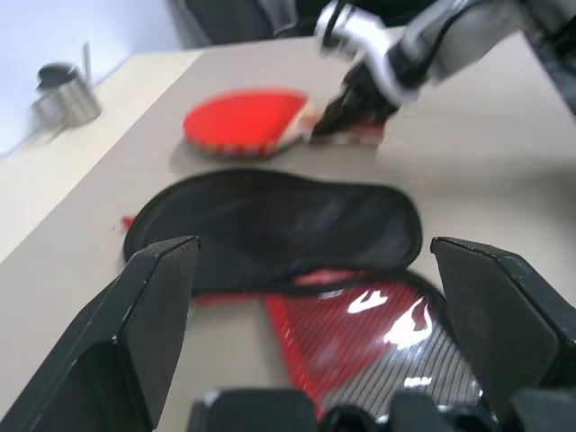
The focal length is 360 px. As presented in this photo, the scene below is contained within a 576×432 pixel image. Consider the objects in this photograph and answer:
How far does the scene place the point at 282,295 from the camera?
0.968ft

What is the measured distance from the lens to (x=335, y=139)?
44.1 centimetres

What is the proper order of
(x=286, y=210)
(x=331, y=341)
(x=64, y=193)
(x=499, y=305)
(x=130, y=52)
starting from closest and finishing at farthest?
(x=499, y=305) → (x=331, y=341) → (x=286, y=210) → (x=64, y=193) → (x=130, y=52)

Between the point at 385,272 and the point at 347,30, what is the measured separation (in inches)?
9.23

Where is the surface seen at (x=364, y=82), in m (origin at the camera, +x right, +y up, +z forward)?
(0.075, 0.142, 0.367)

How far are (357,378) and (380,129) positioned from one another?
28.3 cm

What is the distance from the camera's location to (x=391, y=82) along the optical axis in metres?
0.346

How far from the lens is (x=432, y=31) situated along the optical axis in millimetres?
309

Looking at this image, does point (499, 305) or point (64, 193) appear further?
point (64, 193)

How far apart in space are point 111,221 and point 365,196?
30.0cm

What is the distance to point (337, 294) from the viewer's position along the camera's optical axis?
28.7 cm

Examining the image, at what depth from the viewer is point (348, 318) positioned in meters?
0.272

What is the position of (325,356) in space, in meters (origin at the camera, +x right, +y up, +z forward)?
(0.024, -0.098, 0.253)

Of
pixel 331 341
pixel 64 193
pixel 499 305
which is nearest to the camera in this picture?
pixel 499 305

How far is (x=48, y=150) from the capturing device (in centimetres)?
61.5

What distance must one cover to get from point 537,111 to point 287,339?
0.386 meters

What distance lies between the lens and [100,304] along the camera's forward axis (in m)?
0.064

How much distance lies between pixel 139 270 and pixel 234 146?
38.9 centimetres

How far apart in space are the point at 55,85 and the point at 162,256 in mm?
721

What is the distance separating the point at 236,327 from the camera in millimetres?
287

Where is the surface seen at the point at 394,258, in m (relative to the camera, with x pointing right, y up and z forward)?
(0.087, -0.033, 0.299)

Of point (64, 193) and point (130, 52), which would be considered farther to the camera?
point (130, 52)

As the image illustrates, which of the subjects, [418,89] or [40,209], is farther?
[40,209]
